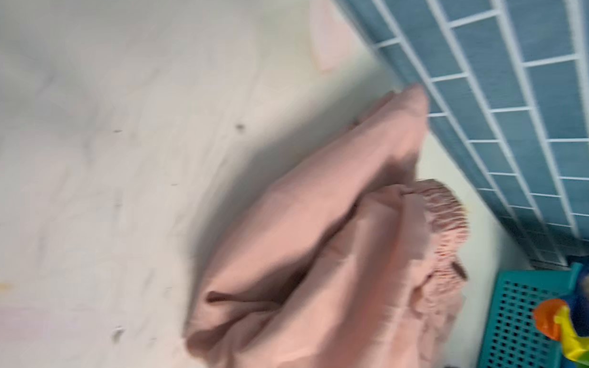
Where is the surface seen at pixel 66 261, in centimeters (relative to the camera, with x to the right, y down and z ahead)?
(-11.2, 3.5, 15.1)

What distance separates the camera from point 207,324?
0.197m

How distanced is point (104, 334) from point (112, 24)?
149mm

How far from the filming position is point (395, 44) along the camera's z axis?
0.995 feet

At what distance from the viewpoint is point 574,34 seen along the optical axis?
24.7cm

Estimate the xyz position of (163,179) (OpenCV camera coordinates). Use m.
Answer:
(-0.075, -0.002, 0.180)

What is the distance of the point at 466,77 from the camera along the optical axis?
316mm

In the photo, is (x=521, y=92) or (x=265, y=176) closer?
(x=265, y=176)

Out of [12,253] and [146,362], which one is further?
[146,362]

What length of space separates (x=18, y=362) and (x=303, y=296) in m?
0.149

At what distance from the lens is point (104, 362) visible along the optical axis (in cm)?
16.5

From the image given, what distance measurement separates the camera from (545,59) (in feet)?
0.894

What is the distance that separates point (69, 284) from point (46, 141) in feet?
0.213

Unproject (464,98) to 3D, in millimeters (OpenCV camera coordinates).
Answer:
(175, -82, 341)

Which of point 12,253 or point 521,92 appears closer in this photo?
point 12,253

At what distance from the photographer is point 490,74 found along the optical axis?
1.002 feet

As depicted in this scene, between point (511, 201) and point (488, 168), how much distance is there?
0.111 m

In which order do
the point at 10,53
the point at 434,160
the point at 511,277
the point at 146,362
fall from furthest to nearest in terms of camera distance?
1. the point at 511,277
2. the point at 434,160
3. the point at 146,362
4. the point at 10,53

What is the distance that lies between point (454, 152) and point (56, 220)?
0.439 metres

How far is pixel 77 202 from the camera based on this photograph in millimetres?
153

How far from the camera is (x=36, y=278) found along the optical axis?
0.471ft

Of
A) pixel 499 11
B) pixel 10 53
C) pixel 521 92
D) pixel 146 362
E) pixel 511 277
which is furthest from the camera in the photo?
pixel 511 277

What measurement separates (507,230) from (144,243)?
0.659 m
